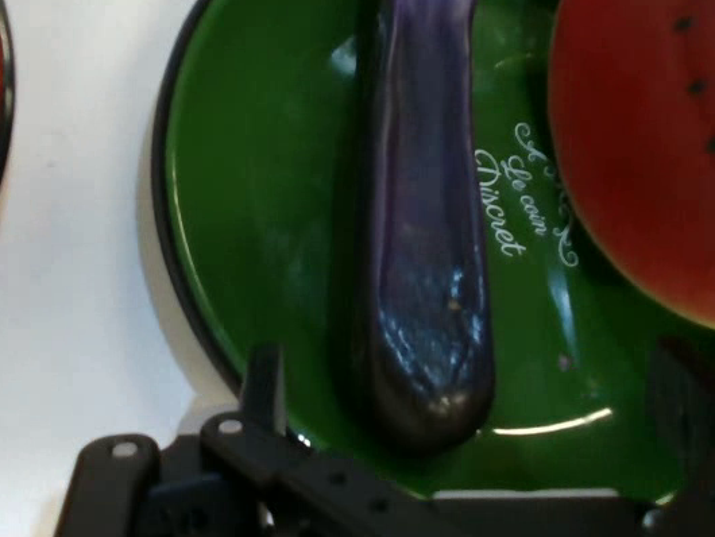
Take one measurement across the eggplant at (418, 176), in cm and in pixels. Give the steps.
Actual size ≈ 3.4 cm
Edge pixels: (362, 176), (476, 176)
Size in the image = 476 - 362 = 114 px
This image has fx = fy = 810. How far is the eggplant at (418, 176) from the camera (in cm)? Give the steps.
Distance from the camera = focal length * actual size / size in the image = 810 * 3.4 / 114 = 24.2 cm
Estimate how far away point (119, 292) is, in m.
0.256
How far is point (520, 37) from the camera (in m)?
0.306
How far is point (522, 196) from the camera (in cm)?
28.5
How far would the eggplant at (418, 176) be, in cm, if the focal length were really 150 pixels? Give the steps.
Distance from the camera = focal length * actual size / size in the image = 150 * 3.4 / 114 = 4.5 cm
